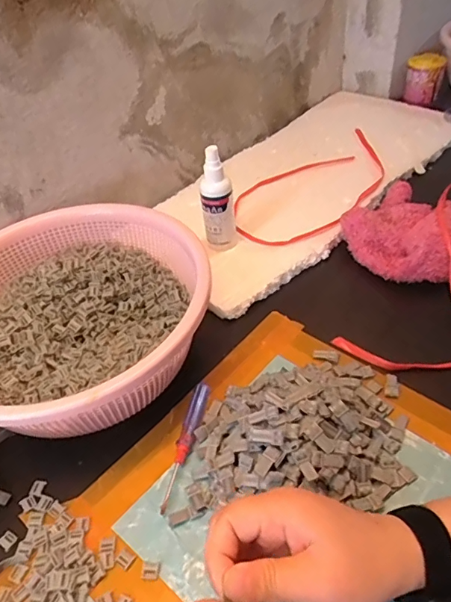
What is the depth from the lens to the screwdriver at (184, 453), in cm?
41.9
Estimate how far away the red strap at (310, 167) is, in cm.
62.5
